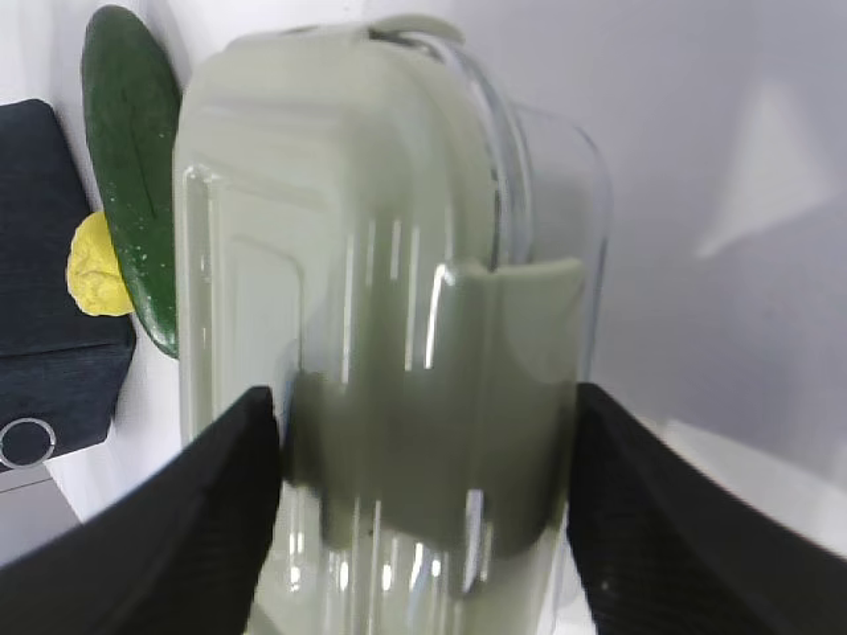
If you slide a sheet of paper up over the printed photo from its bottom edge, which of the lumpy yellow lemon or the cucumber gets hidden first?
The lumpy yellow lemon.
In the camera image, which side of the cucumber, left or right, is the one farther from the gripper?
Left.
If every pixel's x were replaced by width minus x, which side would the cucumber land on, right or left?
Right.
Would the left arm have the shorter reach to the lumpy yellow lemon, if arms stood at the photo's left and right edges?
Yes.
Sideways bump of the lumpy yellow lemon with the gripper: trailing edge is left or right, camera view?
Right.
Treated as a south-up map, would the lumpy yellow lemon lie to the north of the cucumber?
Yes.
